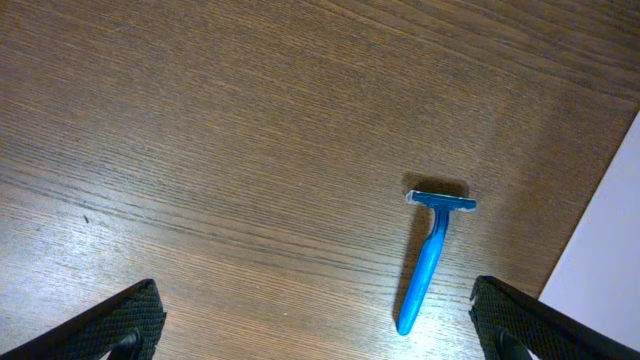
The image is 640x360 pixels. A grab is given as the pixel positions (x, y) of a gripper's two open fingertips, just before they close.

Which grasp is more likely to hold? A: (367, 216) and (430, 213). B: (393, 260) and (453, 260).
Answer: B

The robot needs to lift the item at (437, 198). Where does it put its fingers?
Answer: [[396, 265], [447, 268]]

